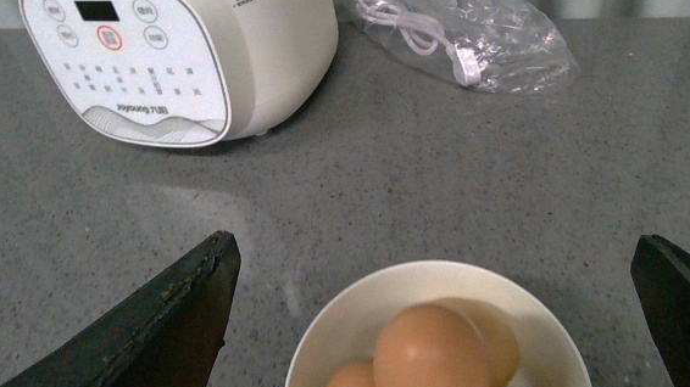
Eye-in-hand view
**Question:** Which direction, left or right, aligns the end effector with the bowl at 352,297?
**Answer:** left

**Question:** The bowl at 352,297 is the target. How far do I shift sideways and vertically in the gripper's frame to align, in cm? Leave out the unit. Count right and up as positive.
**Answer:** [-2.5, -10.7]

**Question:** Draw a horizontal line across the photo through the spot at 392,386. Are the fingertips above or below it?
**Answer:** above

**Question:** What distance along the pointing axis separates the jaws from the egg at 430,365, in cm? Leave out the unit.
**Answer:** 2.7

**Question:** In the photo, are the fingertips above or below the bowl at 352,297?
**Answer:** above

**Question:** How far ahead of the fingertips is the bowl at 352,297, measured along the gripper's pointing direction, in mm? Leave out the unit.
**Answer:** 82

